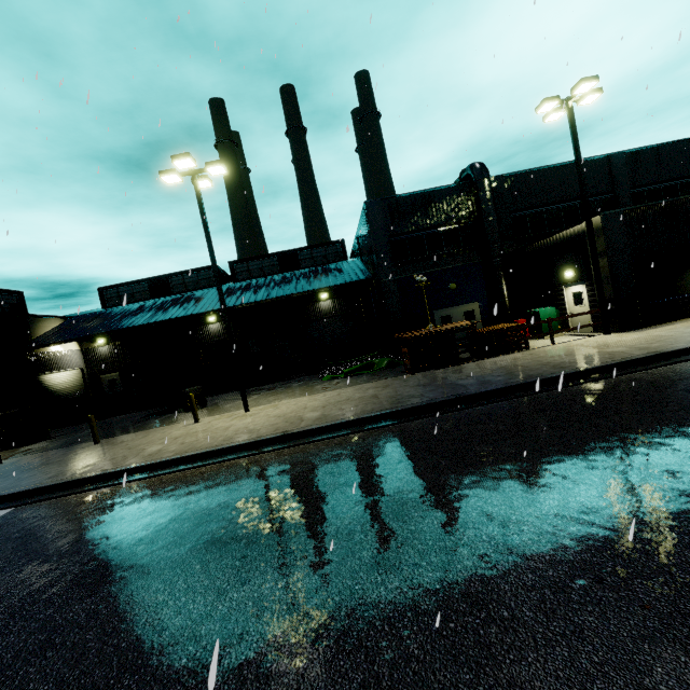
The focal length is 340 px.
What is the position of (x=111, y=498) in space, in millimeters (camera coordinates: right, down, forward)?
(-5523, 3636, 8164)

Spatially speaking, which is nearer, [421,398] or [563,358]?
[421,398]

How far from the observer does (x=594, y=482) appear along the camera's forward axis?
15.9 feet

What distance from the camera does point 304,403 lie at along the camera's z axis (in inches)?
526

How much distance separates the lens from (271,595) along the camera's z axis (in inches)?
156

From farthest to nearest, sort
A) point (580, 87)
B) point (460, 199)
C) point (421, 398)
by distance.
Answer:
1. point (460, 199)
2. point (580, 87)
3. point (421, 398)

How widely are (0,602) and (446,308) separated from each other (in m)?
21.7

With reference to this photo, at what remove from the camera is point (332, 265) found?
1122 inches

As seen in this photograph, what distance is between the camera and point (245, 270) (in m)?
31.9

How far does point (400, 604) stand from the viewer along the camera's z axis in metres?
3.49

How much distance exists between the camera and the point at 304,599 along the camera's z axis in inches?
150

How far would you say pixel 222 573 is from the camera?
4562 mm

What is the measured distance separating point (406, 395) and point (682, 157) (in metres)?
26.8

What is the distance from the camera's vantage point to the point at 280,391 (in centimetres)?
1869

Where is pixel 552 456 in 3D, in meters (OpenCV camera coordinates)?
(3.51, 1.89, 5.84)

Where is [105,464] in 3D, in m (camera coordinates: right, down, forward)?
(-7.26, 3.61, 10.45)

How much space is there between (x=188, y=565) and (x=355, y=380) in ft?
42.5

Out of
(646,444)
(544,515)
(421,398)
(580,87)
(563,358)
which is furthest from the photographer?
(580,87)

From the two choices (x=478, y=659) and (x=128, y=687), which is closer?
(x=478, y=659)

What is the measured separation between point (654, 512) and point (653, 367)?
7.46m

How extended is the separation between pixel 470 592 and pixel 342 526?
2071 mm

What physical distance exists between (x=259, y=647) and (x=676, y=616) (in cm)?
364

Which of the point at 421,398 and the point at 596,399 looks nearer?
the point at 596,399
